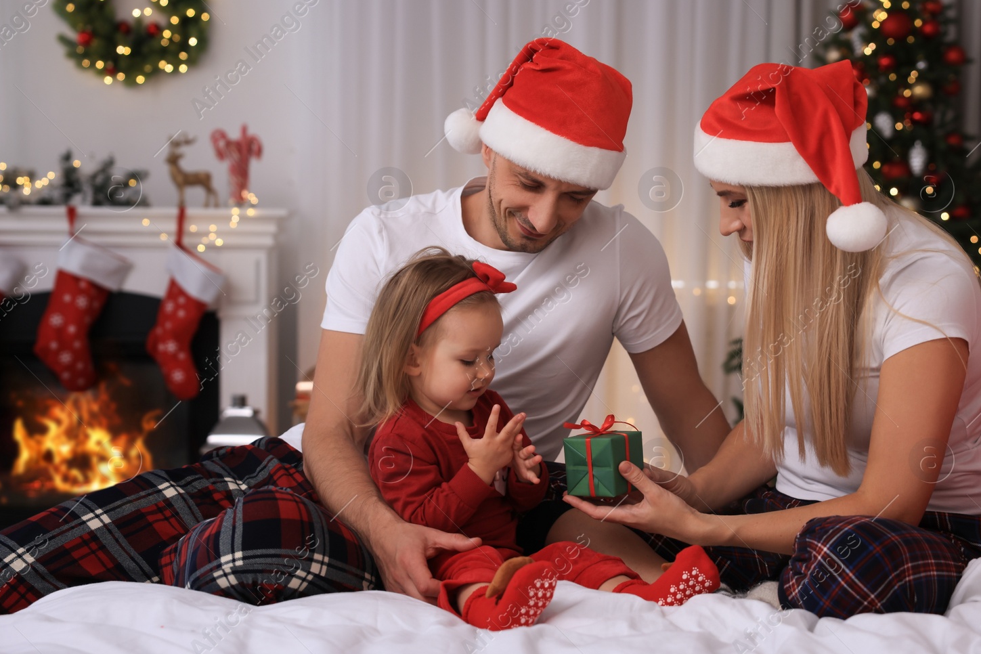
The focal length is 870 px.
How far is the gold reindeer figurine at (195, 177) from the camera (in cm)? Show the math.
Edge pixels: (184, 133), (205, 206)
Actual size: about 28.0 cm
Size in pixels = sqrt((205 - 184)^2 + (206 - 133)^2) = 76 px
Depth = focal length * actual size / size in pixels = 870 * 28.0 / 76 = 320.5 cm
